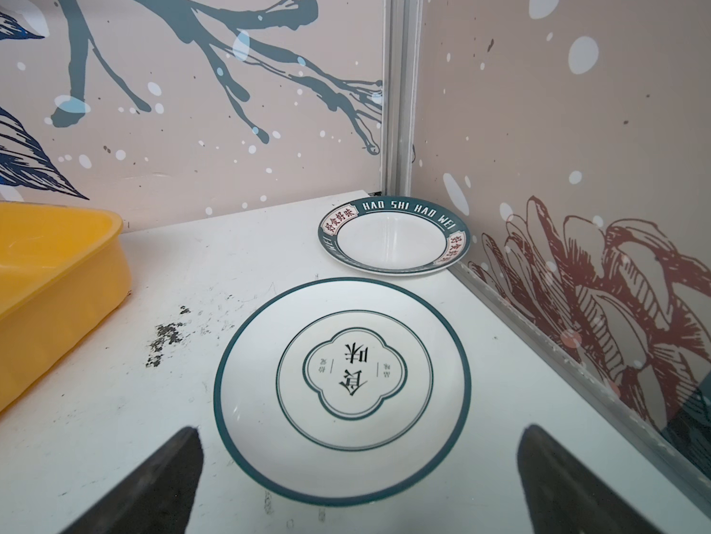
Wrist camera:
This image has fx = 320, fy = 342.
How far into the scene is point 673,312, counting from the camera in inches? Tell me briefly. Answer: Measured from the camera, point 673,312 is 8.7 inches away.
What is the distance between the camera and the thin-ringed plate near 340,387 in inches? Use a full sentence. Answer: The z-distance from the camera to the thin-ringed plate near 340,387 is 9.5 inches.
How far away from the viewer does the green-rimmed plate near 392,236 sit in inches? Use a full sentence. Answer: Looking through the camera, the green-rimmed plate near 392,236 is about 16.0 inches away.
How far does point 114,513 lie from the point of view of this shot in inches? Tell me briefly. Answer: Measured from the camera, point 114,513 is 2.6 inches away.
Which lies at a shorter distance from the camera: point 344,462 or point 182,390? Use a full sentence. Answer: Between point 182,390 and point 344,462, the nearer to the camera turns out to be point 344,462.
